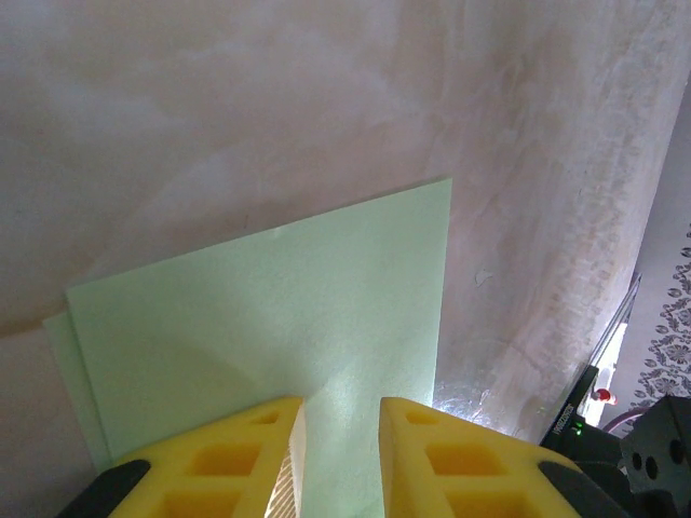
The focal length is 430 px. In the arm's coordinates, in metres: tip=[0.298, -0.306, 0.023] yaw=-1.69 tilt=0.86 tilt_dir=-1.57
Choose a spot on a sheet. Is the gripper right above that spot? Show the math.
Sheet: at (270, 313)
Where the gripper would land: (312, 399)
Error right in the picture: about -0.011 m
Error up in the picture: about 0.027 m
Picture right, in the arm's axes = (cos(yaw), sin(yaw)) = (cos(-1.69), sin(-1.69)) = (-0.119, -0.993)
Picture up, in the arm's axes = (-sin(yaw), cos(yaw)) = (0.993, -0.119)
Move = error right * picture right + error up * picture up = -0.011 * (-0.119, -0.993) + 0.027 * (0.993, -0.119) = (0.028, 0.008) m
Target = tip + move = (0.298, -0.306) + (0.028, 0.008) = (0.326, -0.298) m
Length of the move = sqrt(0.028^2 + 0.008^2) = 0.029 m
Lined up (within 0.02 m)? 0.029 >= 0.02, so no
